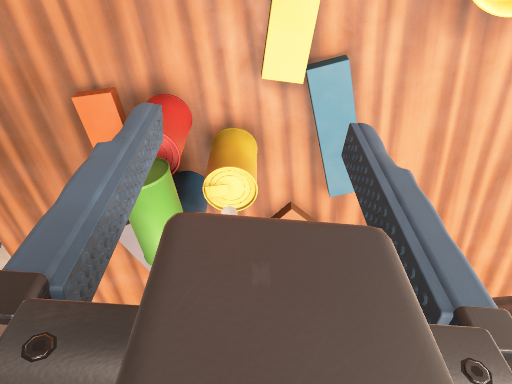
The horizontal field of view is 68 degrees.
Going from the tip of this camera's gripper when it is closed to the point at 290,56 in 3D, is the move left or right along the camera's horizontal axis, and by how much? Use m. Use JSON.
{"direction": "right", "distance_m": 0.035}

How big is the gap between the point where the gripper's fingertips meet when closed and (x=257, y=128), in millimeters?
286

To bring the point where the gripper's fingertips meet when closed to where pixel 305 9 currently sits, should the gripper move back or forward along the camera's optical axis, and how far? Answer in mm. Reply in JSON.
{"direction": "forward", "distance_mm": 190}

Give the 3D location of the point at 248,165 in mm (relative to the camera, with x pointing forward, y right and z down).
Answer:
(393, -8, -28)

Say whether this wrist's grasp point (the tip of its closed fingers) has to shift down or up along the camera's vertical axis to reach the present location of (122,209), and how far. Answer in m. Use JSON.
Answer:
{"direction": "down", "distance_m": 0.032}

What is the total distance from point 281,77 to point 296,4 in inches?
2.77

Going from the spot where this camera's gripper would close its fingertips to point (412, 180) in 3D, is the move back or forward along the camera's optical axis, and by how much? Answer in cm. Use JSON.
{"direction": "back", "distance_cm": 3.9}

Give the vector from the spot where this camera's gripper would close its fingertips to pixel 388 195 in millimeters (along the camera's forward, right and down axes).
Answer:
(-48, 42, 28)

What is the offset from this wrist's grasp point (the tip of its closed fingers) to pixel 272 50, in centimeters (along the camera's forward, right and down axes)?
(21.2, 1.7, -11.5)

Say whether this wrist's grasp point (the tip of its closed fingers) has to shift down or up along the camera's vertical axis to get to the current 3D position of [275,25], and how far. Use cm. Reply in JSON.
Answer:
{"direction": "up", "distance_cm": 13.5}

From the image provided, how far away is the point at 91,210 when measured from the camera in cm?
9.8

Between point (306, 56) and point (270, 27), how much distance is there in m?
0.046

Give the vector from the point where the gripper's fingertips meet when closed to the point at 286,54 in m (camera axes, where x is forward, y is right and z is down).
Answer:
(0.214, 0.031, -0.112)

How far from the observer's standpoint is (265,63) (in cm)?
38.6

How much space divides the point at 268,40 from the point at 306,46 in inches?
1.52

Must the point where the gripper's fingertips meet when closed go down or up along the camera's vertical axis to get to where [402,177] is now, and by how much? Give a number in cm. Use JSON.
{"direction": "down", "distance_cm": 2.2}

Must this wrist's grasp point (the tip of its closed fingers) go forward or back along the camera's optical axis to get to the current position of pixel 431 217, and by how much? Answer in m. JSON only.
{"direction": "back", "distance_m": 0.056}

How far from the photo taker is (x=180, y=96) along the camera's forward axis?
16.74 inches

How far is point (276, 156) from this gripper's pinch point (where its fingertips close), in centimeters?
30.6

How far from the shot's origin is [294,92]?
423 mm
